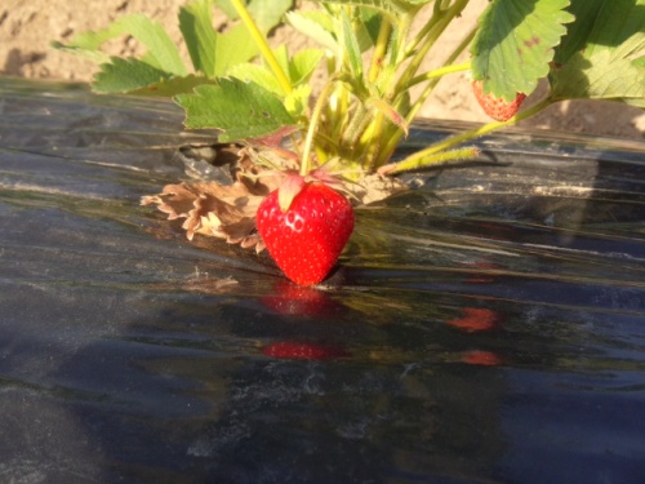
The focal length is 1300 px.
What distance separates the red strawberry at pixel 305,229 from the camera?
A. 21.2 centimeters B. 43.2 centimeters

B. 43.2 centimeters

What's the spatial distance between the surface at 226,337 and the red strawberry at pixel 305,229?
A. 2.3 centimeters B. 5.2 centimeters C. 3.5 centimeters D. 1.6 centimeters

B. 5.2 centimeters

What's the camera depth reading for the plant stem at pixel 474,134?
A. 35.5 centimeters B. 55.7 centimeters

B. 55.7 centimeters

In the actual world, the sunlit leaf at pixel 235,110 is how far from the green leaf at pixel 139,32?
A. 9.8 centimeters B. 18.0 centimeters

B. 18.0 centimeters

